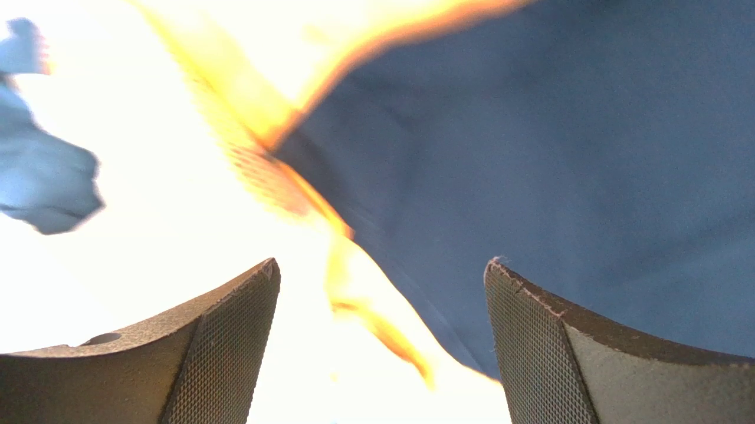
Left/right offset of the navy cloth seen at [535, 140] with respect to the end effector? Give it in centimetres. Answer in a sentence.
Seen from the wrist camera, the navy cloth seen at [535, 140] is offset from the fingertips by 10.7 cm to the right.
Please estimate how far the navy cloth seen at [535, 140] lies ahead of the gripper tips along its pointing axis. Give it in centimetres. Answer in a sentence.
The remaining forward travel before the fingers are even with the navy cloth seen at [535, 140] is 13.2 cm.
